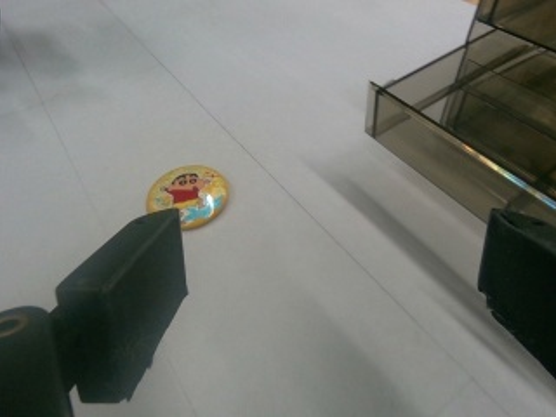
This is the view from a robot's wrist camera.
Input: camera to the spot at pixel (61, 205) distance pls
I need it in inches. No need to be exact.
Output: 8 inches
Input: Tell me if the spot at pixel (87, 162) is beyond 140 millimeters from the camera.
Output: yes
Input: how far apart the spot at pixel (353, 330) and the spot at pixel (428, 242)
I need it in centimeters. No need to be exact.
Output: 6 centimeters
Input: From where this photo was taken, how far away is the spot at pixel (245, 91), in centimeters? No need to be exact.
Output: 28 centimeters
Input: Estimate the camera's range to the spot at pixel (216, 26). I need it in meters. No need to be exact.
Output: 0.35 meters
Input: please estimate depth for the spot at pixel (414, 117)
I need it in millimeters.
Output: 153 millimeters
